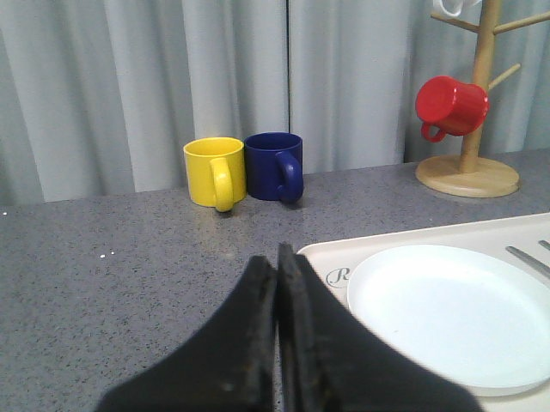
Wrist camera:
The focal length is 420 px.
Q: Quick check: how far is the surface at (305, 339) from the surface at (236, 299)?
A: 2.0cm
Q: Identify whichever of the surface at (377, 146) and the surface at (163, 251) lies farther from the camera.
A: the surface at (377, 146)
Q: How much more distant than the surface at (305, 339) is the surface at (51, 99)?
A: 53.3cm
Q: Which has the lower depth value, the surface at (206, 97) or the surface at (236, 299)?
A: the surface at (236, 299)
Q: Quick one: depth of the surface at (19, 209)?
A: 64.5cm
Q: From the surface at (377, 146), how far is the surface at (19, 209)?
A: 57.8cm
